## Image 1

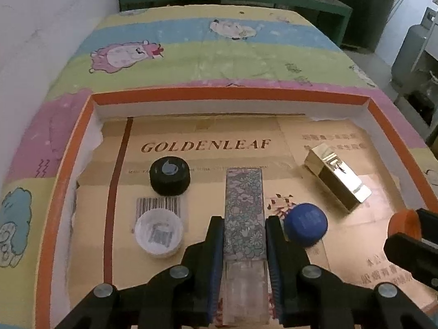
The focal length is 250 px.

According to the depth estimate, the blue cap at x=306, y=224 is 16.1 cm from the camera.
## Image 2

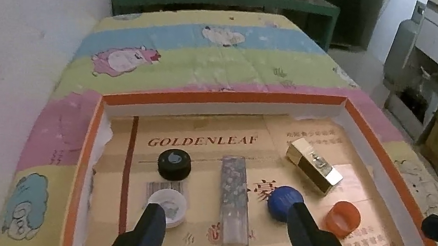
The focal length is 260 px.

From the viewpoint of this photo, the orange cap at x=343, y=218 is 20.6 cm away.
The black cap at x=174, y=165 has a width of 2.9 cm.
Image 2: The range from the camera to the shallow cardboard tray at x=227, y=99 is 29.3 cm.
